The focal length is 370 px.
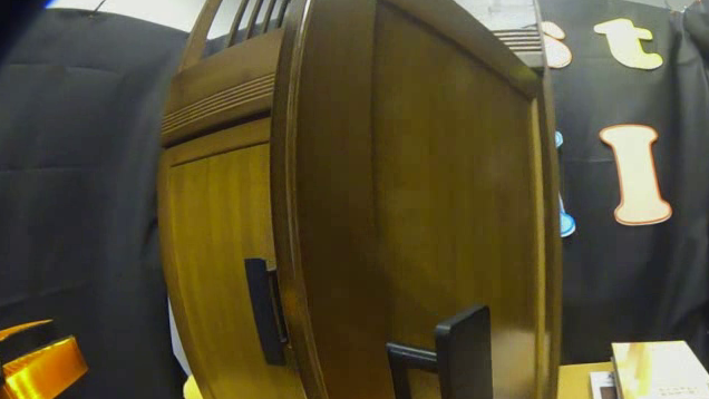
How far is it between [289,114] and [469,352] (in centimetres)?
11.6

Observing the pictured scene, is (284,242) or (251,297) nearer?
(284,242)

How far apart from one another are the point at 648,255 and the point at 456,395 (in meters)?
1.008

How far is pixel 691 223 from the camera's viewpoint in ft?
2.247

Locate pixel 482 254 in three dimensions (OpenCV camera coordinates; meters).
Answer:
(0.083, 0.040, 0.219)

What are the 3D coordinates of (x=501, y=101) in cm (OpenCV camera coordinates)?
(10.8, -9.2, 25.8)

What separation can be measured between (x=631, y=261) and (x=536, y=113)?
776mm

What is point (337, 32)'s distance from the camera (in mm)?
140

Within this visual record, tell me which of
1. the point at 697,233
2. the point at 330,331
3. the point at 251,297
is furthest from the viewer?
the point at 697,233

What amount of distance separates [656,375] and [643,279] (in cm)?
46.4

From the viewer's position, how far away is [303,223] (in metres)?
0.128

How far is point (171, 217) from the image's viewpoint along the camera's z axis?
1.642 ft

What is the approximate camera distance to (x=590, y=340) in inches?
30.70

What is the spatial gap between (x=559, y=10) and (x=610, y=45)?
9.98 inches

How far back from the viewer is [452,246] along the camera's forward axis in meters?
0.193

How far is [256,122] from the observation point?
441 mm

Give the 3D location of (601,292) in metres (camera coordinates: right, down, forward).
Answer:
(0.670, 0.279, 0.778)

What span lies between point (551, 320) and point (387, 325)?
9.65 inches

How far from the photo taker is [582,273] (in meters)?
0.800

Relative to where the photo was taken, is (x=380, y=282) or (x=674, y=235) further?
(x=674, y=235)

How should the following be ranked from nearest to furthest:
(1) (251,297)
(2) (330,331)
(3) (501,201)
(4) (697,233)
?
(2) (330,331) → (3) (501,201) → (1) (251,297) → (4) (697,233)

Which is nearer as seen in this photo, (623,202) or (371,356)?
(371,356)

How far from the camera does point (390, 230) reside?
0.520 ft
